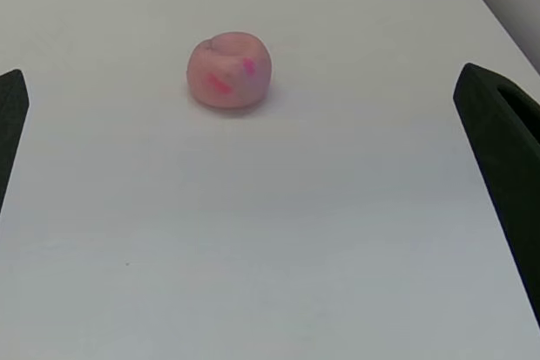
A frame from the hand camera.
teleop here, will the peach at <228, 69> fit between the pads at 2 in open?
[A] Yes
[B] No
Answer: [B] No
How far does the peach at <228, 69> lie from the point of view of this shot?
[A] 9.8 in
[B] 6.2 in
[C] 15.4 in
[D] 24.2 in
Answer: [C] 15.4 in
